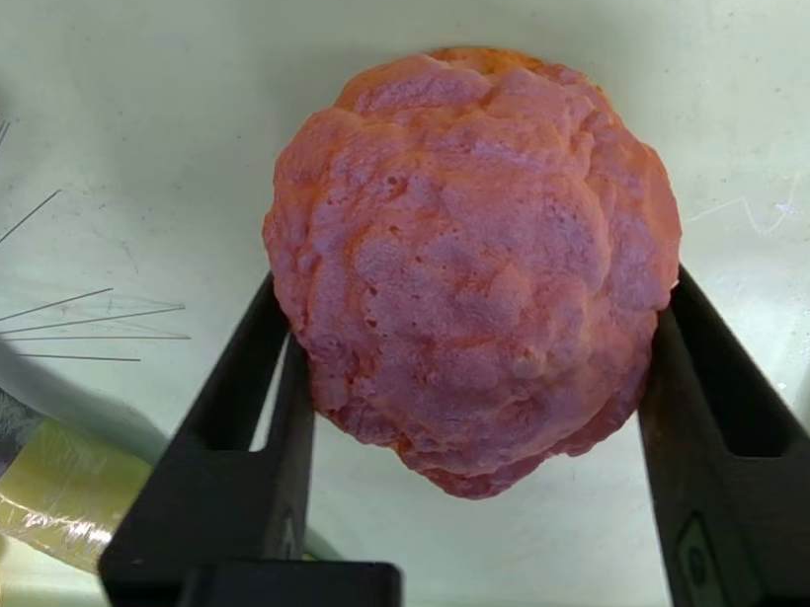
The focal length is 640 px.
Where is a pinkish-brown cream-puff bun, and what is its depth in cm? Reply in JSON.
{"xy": [472, 257], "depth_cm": 8.9}
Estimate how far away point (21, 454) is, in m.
0.146
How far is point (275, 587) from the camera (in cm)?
6.5
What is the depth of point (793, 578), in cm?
6.6
